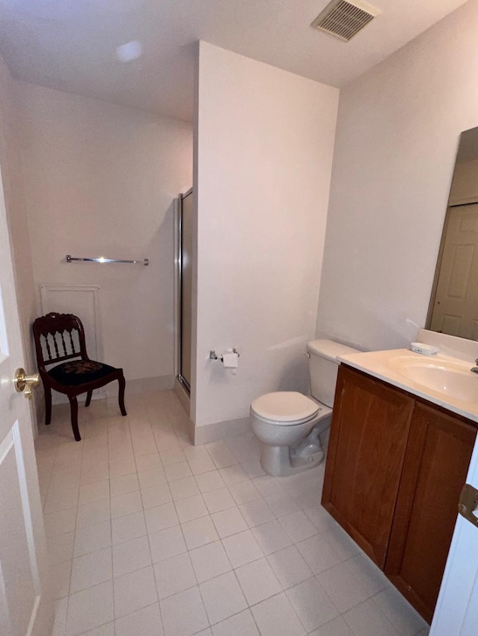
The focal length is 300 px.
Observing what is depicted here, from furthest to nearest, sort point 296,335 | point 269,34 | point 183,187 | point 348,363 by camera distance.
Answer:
1. point 183,187
2. point 296,335
3. point 269,34
4. point 348,363

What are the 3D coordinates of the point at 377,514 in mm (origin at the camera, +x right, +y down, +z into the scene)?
(563, 802, 1184)

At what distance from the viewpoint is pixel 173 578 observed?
1209 mm

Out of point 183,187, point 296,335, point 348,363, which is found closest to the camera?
point 348,363

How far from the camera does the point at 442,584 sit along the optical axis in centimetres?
57

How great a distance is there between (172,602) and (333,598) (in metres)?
0.64

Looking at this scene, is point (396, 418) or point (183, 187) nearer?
point (396, 418)

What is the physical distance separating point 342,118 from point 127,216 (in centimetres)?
180

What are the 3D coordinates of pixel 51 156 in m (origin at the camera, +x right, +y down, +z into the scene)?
(-1.40, -1.20, 2.32)

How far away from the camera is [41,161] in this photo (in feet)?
7.53

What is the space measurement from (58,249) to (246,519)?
7.74ft

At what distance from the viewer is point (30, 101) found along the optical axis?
221 cm

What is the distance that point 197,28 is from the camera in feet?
5.29

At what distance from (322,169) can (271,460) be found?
6.62 ft

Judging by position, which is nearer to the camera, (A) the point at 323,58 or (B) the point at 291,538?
(B) the point at 291,538

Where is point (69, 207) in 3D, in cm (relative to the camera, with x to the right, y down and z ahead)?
(-134, -87, 242)

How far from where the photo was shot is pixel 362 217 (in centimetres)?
195

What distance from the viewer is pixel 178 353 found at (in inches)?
116

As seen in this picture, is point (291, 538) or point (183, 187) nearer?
point (291, 538)

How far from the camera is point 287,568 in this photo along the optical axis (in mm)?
1269

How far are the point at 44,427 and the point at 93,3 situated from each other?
8.37 ft

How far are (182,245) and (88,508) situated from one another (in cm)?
207

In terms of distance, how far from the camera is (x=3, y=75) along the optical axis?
1.86 meters
